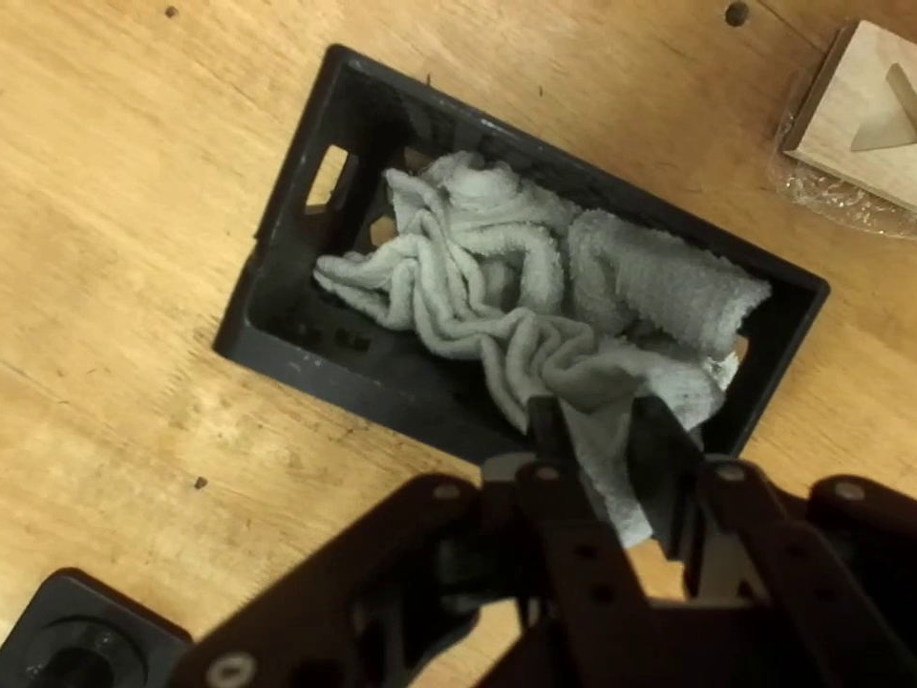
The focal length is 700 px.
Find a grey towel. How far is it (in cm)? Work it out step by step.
Position in the image: (543, 290)
Endpoints: (384, 244), (706, 419)
Size in the image = sqrt((706 - 384)**2 + (419 - 244)**2) = 366 px
Real size ~ 11.1 cm
Depth = focal length * real size / size in the image = 700 * 11.1 / 366 = 21.2 cm
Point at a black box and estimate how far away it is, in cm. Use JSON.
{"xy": [292, 333], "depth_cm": 17.7}
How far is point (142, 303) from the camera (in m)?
0.30
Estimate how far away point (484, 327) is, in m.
0.21
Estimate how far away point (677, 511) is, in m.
0.14
